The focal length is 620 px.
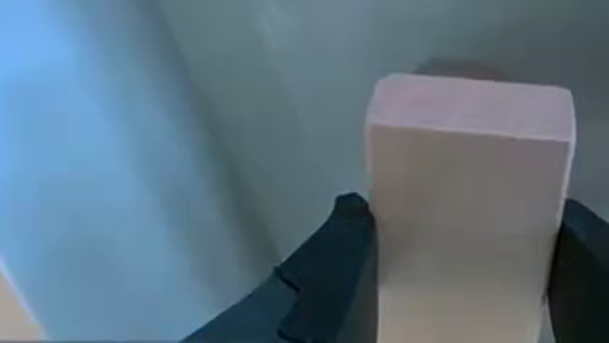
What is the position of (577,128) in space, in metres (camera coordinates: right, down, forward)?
(0.076, -0.012, 0.162)

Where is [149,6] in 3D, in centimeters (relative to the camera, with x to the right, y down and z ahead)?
(-4.5, -4.9, 19.0)

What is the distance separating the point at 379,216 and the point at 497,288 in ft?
0.076

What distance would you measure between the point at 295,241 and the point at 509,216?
0.384ft

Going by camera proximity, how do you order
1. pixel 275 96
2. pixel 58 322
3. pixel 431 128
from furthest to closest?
1. pixel 275 96
2. pixel 58 322
3. pixel 431 128

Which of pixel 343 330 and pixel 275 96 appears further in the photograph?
pixel 275 96

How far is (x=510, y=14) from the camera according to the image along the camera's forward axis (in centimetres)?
15.7

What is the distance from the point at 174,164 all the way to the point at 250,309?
0.393ft

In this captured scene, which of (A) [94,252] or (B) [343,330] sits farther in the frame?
(A) [94,252]

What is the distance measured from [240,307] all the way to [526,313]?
0.054 meters

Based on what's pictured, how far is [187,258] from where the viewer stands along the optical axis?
7.04 inches

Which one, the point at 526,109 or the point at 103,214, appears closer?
the point at 526,109

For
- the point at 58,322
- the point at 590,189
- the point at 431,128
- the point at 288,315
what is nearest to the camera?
the point at 288,315

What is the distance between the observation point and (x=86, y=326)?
14.8cm

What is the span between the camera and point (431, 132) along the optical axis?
89 millimetres

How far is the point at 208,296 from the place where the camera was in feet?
0.593

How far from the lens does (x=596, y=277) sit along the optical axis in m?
0.076

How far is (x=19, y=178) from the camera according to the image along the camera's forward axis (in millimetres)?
144

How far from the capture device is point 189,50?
0.637 ft

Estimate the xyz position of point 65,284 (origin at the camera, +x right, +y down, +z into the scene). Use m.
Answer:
(-0.051, 0.024, 0.147)

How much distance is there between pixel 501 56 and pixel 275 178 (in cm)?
8.0

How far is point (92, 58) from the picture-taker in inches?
6.65

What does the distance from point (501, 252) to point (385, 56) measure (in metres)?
0.090
